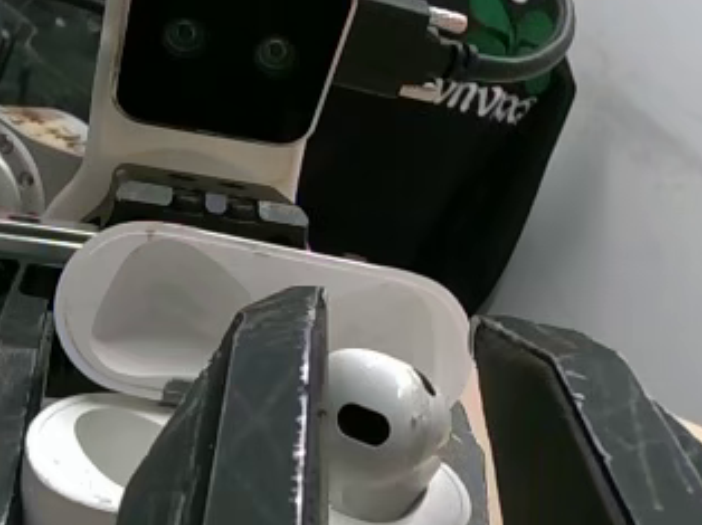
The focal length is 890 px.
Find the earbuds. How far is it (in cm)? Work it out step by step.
Position in the image: (383, 407)
Edge pixels: (385, 522), (391, 359)
Size in pixels = sqrt((391 - 385)^2 + (522 - 359)^2) = 163 px
Actual size ≈ 2.0 cm
Distance from the camera = focal length * actual size / size in pixels = 890 * 2.0 / 163 = 10.9 cm
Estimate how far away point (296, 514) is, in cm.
6.1
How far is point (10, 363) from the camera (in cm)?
12.4
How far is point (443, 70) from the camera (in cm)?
19.5
